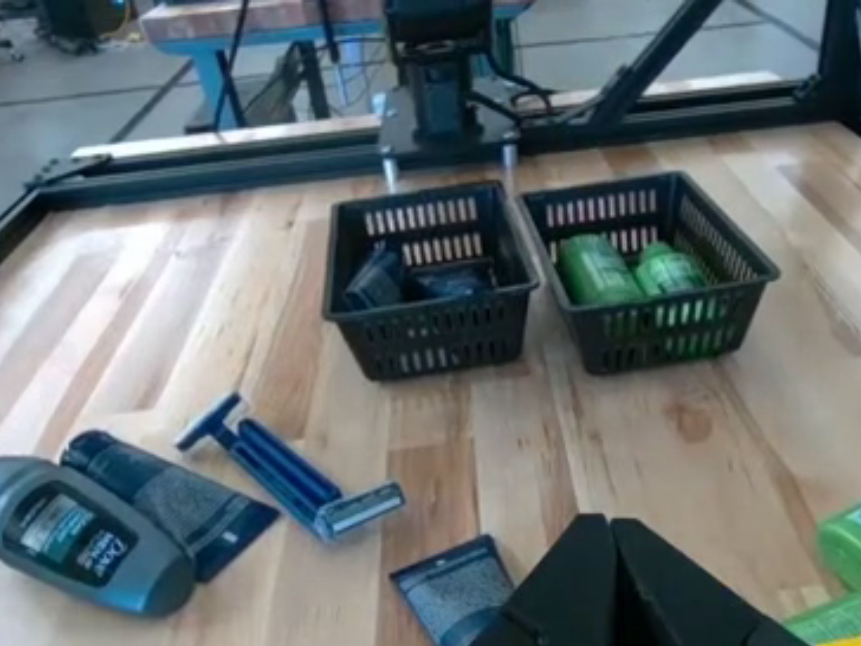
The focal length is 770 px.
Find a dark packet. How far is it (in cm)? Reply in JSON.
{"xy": [452, 588], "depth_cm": 29.5}
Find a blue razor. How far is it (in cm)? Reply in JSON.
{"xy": [285, 474], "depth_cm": 36.1}
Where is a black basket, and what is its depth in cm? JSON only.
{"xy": [651, 270], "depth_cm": 45.5}
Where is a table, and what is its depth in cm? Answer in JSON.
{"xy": [817, 438], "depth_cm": 36.7}
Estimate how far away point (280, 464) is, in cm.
36.6
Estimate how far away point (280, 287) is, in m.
0.533
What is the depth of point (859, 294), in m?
0.468
